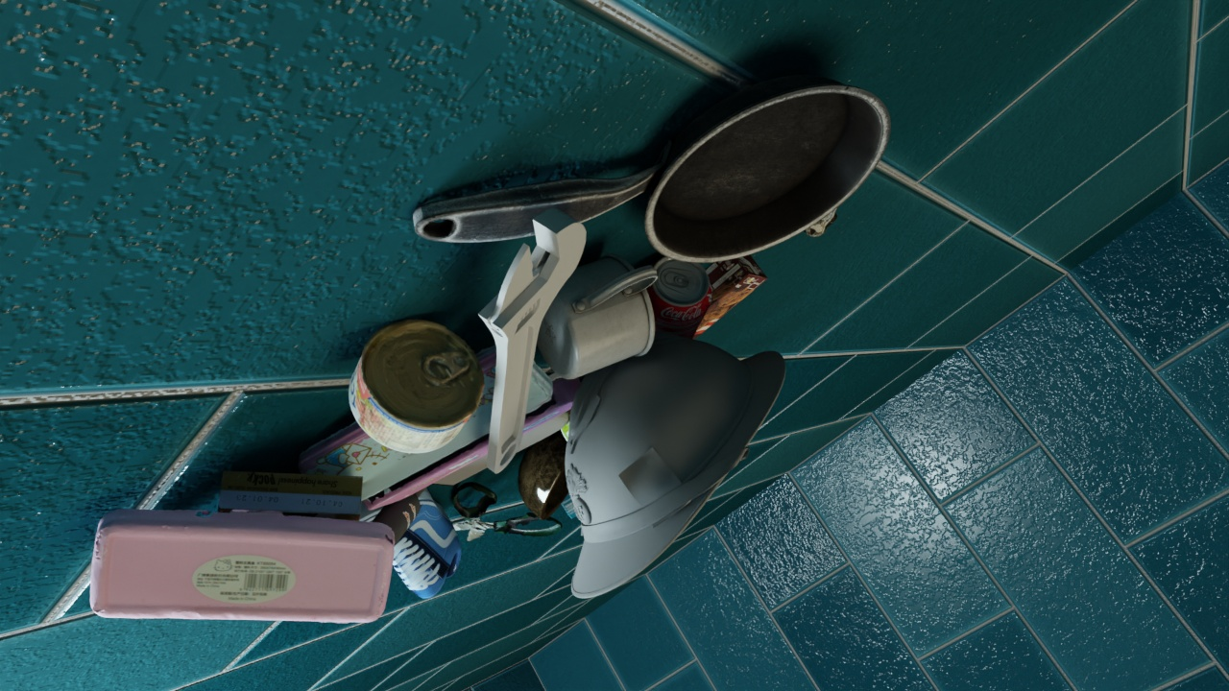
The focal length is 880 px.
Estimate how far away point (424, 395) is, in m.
0.59
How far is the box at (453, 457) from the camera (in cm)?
73.3
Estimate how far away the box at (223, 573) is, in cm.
66.4
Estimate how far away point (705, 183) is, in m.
0.57
